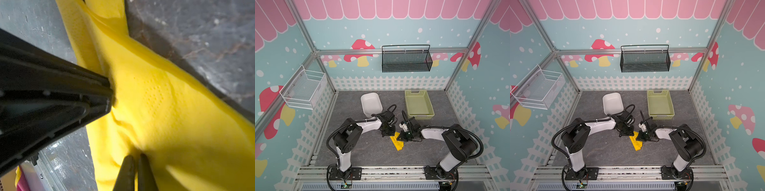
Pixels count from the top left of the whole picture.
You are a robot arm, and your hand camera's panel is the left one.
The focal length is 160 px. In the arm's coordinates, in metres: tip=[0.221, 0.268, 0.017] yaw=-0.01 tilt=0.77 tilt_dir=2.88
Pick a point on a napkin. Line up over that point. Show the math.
Napkin: at (185, 111)
Going straight down, the gripper lands at: (143, 158)
Offset right in the picture ~ 0.027 m
Offset up in the picture ~ 0.043 m
Picture right, in the arm's axes = (cos(yaw), sin(yaw)) = (cos(-0.01), sin(-0.01)) = (1.000, -0.010)
Picture up, in the arm's axes = (-sin(yaw), cos(yaw)) = (0.010, 1.000)
Move = offset right * picture right + offset up * picture up = 0.027 * (1.000, -0.010) + 0.043 * (0.010, 1.000) = (0.027, 0.043) m
Target = tip + move = (0.221, 0.268) + (0.027, 0.043) = (0.248, 0.311) m
Distance to move = sqrt(0.027**2 + 0.043**2) = 0.051 m
Lined up before the move (within 0.02 m)? 0.051 >= 0.02, so no
